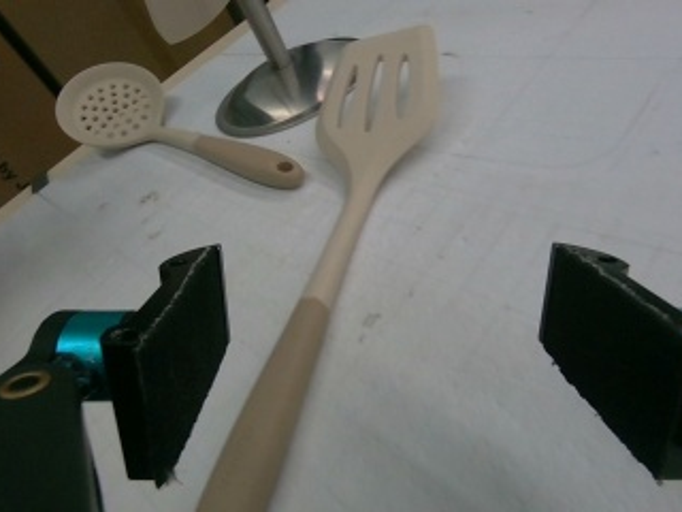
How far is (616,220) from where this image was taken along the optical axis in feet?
0.63

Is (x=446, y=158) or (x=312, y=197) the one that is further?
(x=312, y=197)

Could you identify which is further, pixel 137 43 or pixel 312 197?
pixel 137 43

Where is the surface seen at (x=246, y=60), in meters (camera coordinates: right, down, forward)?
(-0.101, -0.208, 0.490)

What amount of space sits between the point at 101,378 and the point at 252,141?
0.31m

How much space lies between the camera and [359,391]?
18.3 cm

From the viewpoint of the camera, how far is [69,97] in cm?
45.2

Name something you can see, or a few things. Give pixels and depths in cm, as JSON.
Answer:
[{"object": "spatula handle", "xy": [312, 310], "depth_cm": 20.4}]

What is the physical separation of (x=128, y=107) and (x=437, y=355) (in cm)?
41.9

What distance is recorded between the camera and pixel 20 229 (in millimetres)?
414

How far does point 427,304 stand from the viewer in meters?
0.20

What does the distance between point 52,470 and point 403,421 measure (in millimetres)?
137

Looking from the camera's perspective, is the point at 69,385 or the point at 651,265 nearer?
the point at 69,385

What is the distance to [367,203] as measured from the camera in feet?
0.82

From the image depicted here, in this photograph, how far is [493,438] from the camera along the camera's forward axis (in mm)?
154

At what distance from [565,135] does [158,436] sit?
0.775ft

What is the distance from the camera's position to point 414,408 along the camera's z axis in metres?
0.17

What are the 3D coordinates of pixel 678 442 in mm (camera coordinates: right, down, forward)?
(50, 28, 68)
